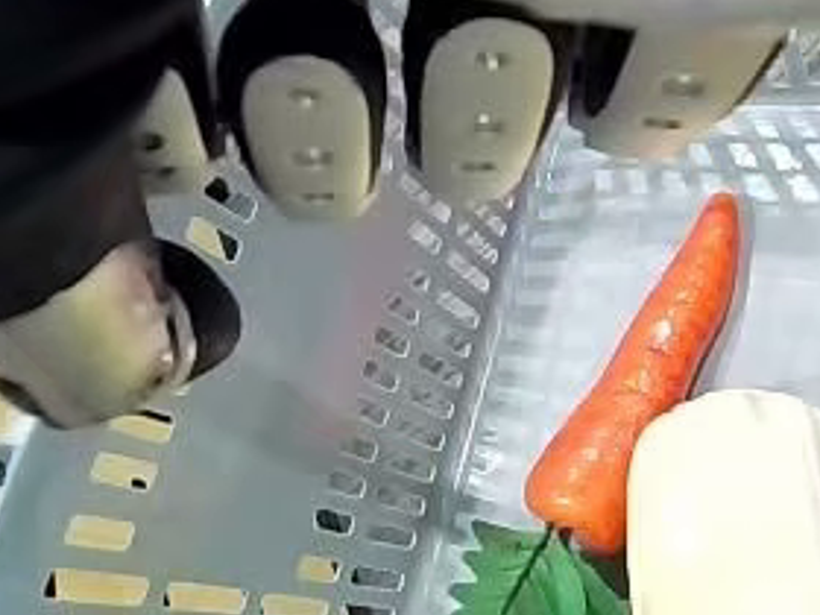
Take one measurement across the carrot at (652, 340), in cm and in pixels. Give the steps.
Actual size ≈ 12.1 cm
Edges: (568, 529), (717, 195)
Apparent size = √((717 - 568)² + (529 - 195)²) = 366 px
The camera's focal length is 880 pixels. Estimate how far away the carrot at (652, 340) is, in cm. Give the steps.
Depth = focal length × actual size / apparent size = 880 × 12.1 / 366 = 29.1 cm
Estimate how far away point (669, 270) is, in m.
0.293
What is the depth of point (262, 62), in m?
0.084
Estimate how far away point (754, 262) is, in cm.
29.1
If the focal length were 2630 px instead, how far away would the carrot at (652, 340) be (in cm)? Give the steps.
Depth = focal length × actual size / apparent size = 2630 × 12.1 / 366 = 86.9 cm
